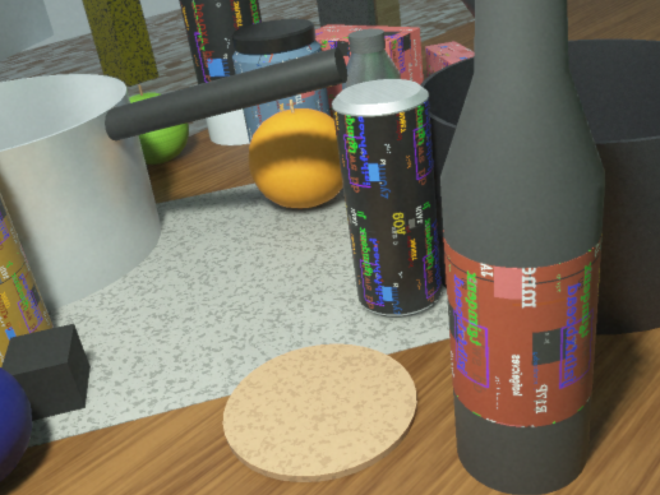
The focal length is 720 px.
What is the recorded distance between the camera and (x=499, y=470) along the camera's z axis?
0.995 feet

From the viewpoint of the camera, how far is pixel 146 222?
0.55 meters

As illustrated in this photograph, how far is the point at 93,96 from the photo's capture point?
1.978 feet

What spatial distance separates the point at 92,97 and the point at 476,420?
445mm

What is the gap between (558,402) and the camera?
11.09 inches

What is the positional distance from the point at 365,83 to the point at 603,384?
20.7 centimetres

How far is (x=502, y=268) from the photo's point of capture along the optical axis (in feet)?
0.83

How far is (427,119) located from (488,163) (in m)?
0.15

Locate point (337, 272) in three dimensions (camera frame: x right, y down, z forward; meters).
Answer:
(0.005, 0.017, 0.494)

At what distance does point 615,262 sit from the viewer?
0.37 metres

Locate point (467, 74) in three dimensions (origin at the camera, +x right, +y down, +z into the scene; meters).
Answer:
(0.096, -0.121, 0.501)

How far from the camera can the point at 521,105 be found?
235 mm

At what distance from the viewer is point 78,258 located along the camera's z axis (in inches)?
19.59

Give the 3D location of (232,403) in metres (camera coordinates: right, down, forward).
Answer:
(-0.051, 0.082, 0.380)

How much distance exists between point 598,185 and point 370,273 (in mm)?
192

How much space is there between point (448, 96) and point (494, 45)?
0.865 feet

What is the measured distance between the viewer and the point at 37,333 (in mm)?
415

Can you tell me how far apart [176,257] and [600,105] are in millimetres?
332
